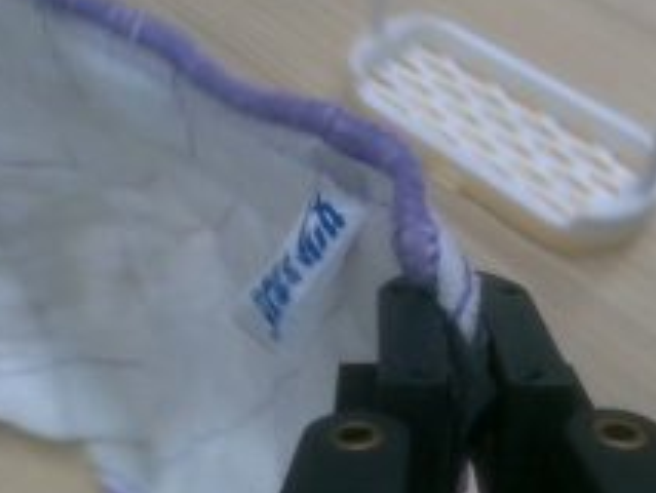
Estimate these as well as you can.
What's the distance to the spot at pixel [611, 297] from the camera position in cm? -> Roughly 27.3 centimeters
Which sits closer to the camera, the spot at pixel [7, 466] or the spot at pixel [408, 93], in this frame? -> The spot at pixel [7, 466]
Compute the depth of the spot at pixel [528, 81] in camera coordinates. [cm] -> Roughly 32.4 centimeters
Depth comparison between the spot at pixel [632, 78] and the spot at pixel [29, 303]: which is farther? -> The spot at pixel [632, 78]
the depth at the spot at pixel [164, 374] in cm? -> Roughly 23.3 centimeters
